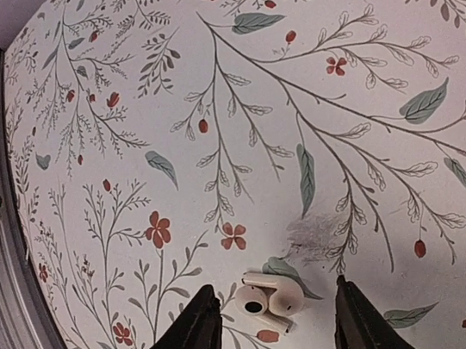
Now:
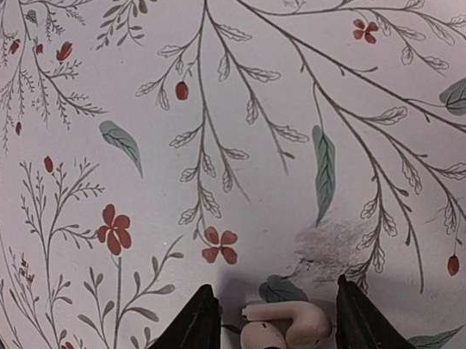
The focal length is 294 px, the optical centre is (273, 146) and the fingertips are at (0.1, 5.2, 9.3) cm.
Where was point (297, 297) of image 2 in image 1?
[290, 274]
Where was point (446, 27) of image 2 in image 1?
[406, 50]
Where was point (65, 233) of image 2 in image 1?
[120, 236]
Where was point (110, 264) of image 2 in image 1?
[155, 255]
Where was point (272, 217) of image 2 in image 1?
[270, 213]
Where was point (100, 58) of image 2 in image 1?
[141, 104]
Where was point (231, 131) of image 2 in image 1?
[238, 153]
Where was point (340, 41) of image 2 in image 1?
[316, 77]
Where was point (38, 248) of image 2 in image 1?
[98, 249]
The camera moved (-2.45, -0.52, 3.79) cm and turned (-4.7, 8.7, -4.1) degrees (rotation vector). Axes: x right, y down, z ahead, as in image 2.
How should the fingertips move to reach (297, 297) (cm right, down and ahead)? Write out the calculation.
In image 1: (290, 274)
Lens distortion: large, but it has little effect on this depth
With the camera's turn undone = (290, 274) rotated by (4.7, -8.7, 4.1) degrees = (237, 246)
Shift in x = 237 − 297 = -60 px
Pixels from centre = 237 − 273 = -36 px
Depth = (focal length × move right − pixels from centre × move ahead) ÷ shift = (294 × (-2.45) − (-36) × 3.79) ÷ (-60) = (-720.3 − (-136.44)) ÷ (-60) = -583.86 ÷ (-60) = 9.7 cm
Right of the camera ≈ 0.9 cm
Down from the camera ≈ 5.5 cm
From the fingertips = (right, down, depth) − fingertips = (0.9, 5.5, 9.7) − (0.1, 5.2, 9.3) = (0.8, 0.3, 0.4) cm
Would the fingertips close on that exact spot? yes
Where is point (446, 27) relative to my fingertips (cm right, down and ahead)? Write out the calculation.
In image 1: (406, 50)
Lens distortion: too large to triangulate
Depth ≈ 11.1 cm
Right of the camera ≈ 8.0 cm
Down from the camera ≈ -5.5 cm
From the fingertips = (right, down, depth) − fingertips = (8.0, -5.5, 11.1) − (0.1, 5.2, 9.3) = (7.9, -10.7, 1.8) cm
Would the fingertips close on that exact spot? no
